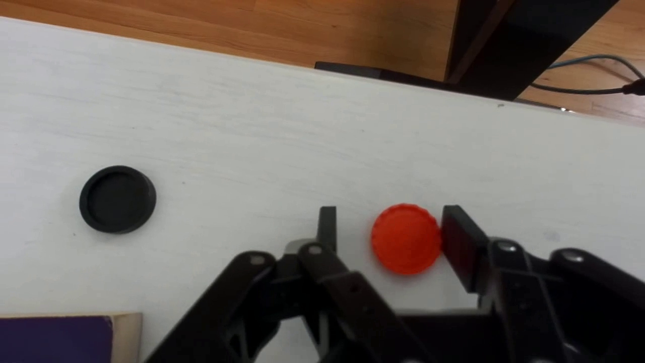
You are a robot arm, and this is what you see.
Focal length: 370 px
In this image, would the red-orange disc at pixel (405, 239) be right or left of the black disc at pixel (118, 199)? Answer: Right
Would the robot find the black disc at pixel (118, 199) narrow enough for its fingers, which open to 5 cm? Answer: Yep
